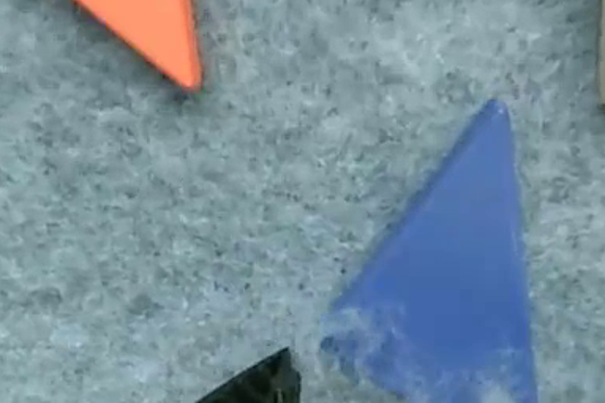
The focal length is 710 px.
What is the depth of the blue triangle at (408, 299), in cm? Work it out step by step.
True span ≈ 3.1 cm
Opposite edges: (332, 307), (527, 289)
Apparent span = √((527 − 332)² + (307 − 289)²) = 196 px
Distance = focal length × true span ÷ apparent span = 710 × 3.1 ÷ 196 = 11.2 cm
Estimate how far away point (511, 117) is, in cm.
11.1
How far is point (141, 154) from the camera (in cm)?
11.5
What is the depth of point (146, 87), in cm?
11.1
